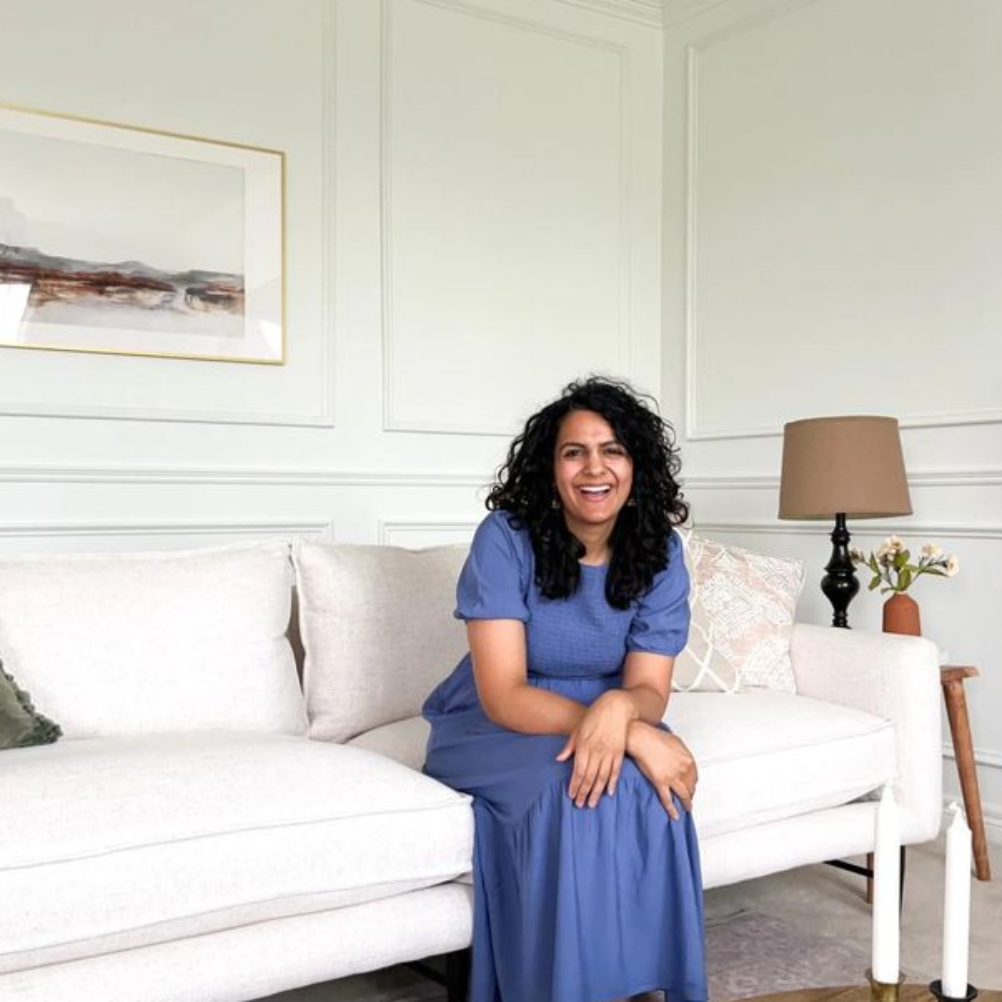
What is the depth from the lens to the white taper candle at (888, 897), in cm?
111.4
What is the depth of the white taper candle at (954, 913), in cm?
111.6
